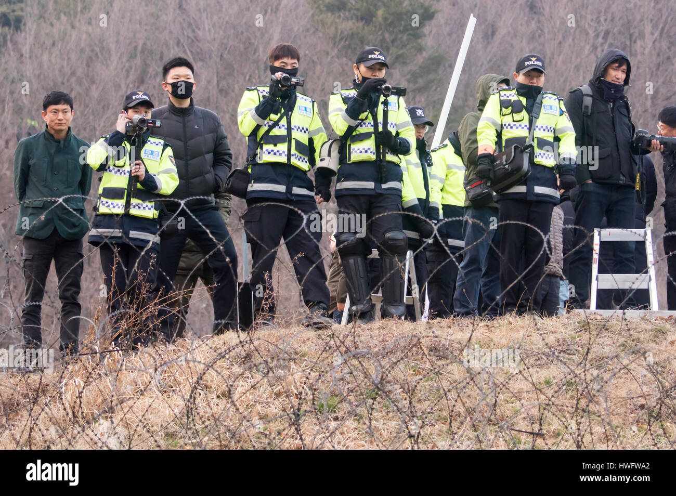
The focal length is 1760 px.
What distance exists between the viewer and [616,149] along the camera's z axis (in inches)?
535

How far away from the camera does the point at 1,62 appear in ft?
185

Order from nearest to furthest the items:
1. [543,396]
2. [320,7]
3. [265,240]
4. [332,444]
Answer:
[332,444] → [543,396] → [265,240] → [320,7]

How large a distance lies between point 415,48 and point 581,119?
4321 centimetres

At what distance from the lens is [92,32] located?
58.9 meters

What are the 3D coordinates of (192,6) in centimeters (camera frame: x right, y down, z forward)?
(-526, -871, 6334)

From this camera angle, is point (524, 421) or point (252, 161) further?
point (252, 161)

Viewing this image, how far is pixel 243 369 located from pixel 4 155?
45493mm

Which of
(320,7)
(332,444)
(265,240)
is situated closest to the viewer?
(332,444)

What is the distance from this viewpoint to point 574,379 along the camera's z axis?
29.4 feet

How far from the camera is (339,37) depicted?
58187 millimetres

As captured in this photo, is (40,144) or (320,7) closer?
(40,144)

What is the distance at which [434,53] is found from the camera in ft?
193

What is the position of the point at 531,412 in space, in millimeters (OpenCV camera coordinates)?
(1044, 889, 9492)

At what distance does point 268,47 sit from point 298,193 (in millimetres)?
49114

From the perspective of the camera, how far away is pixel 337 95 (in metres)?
12.4

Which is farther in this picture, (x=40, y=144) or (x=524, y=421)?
(x=40, y=144)

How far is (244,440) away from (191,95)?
16.2ft

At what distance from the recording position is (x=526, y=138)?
12969 millimetres

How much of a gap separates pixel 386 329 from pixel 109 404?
233cm

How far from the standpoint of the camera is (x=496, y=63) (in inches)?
2499

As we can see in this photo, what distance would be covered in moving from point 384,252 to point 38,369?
3.56m

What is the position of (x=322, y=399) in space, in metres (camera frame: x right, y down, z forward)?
(-0.08, 0.82, 9.51)
